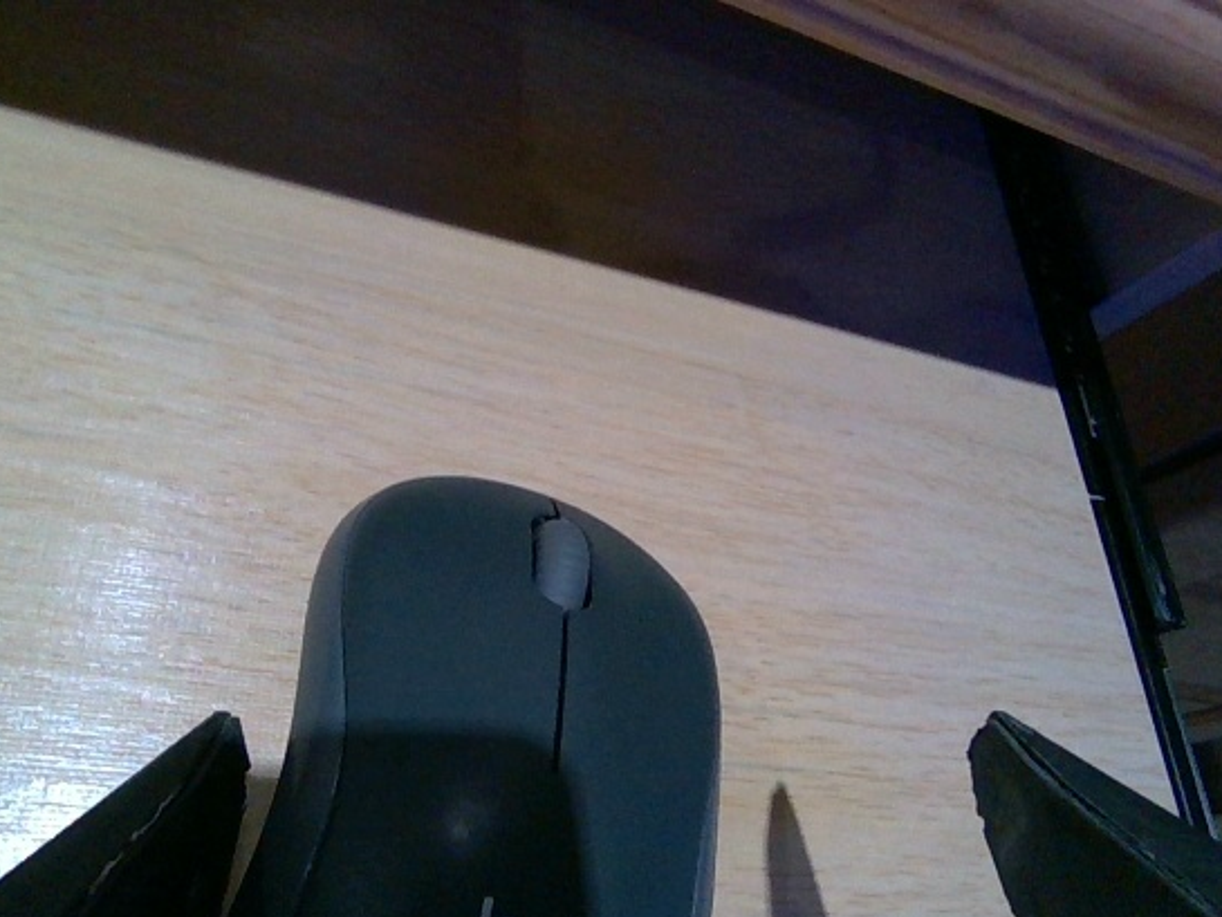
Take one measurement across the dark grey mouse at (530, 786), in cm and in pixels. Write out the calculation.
Physical size ≈ 4.8 cm
Opposite edges: (283, 771), (715, 798)
Size in pixels = √((715 - 283)² + (798 - 771)²) = 433 px
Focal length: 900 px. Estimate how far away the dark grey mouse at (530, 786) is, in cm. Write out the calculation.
Distance = focal length × physical size / size in pixels = 900 × 4.8 / 433 = 10.0 cm
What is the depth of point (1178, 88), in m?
0.141
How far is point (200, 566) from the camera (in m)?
0.131
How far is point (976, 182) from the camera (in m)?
0.248
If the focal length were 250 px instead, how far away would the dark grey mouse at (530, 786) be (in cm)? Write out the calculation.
Distance = focal length × physical size / size in pixels = 250 × 4.8 / 433 = 2.8 cm
